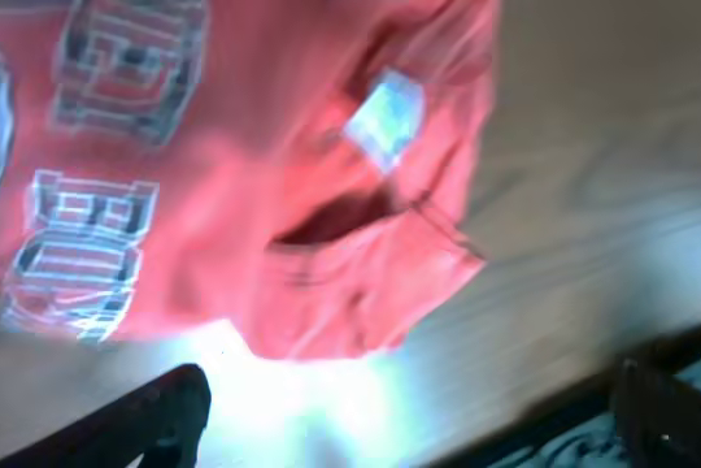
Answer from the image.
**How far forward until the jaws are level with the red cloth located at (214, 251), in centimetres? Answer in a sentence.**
Moving straight along its axis, the tool tip reaches the level of the red cloth located at (214, 251) after 8.4 centimetres.

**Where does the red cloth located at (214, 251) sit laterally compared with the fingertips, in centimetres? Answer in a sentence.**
The left-right offset of the red cloth located at (214, 251) with respect to the end effector is 8.2 centimetres left.

